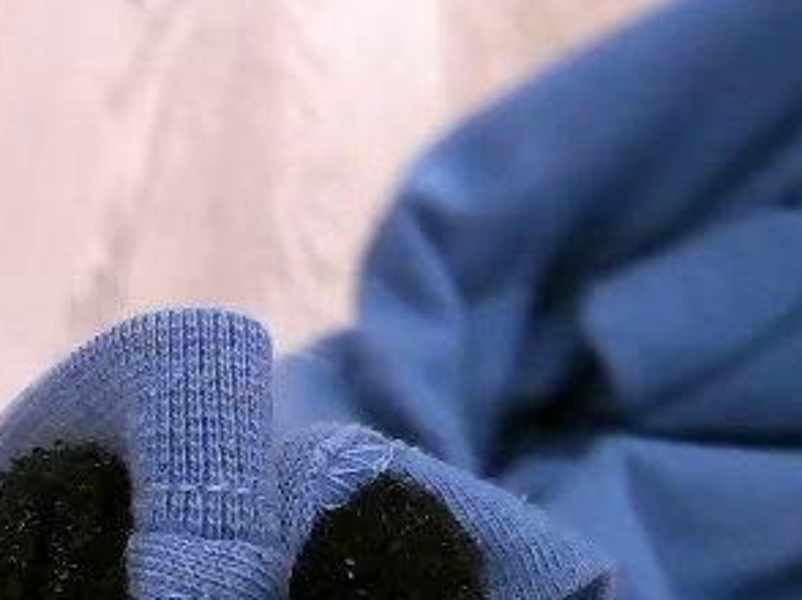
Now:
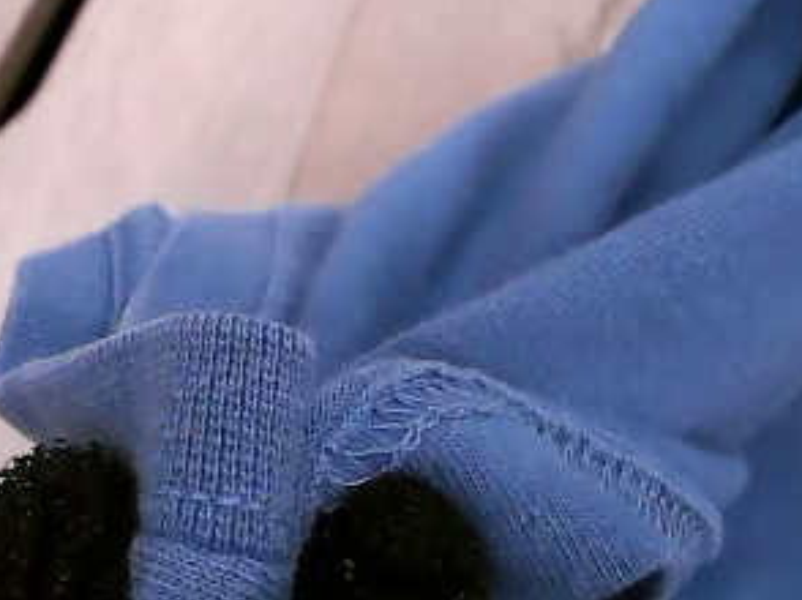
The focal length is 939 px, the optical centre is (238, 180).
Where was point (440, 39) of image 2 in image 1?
[16, 99]
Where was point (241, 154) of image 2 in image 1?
out of view
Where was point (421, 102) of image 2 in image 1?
[2, 147]
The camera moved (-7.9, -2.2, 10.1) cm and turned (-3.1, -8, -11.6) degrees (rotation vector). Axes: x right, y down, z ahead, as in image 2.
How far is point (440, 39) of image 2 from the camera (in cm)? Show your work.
In image 1: (16, 99)
Lens distortion: small
With the camera's turn undone = (16, 99) rotated by (3.1, 8, 11.6) degrees = (174, 21)
Shift in x = 174 - 440 = -266 px
Pixels from centre = 174 - 238 = -64 px
Depth = (focal length * move right - pixels from centre * move ahead) / shift = (939 * (-7.9) - (-64) * 10.1) / (-266) = (-7418.1 - (-646.4)) / (-266) = -6771.7 / (-266) = 25.5 cm
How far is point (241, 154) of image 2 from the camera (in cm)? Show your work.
In image 1: out of view, so can't triangulate
Estimated depth ≈ 22.9 cm
